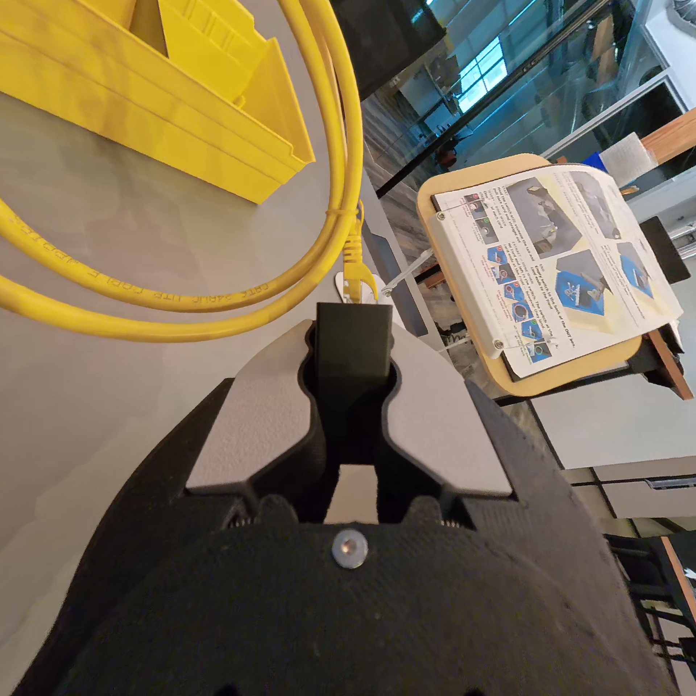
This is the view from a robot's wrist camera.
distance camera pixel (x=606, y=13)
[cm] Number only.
343.4
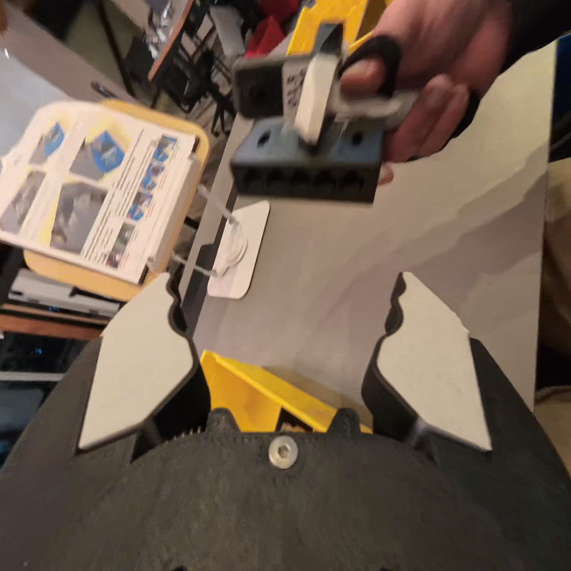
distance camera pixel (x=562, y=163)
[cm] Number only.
26.7
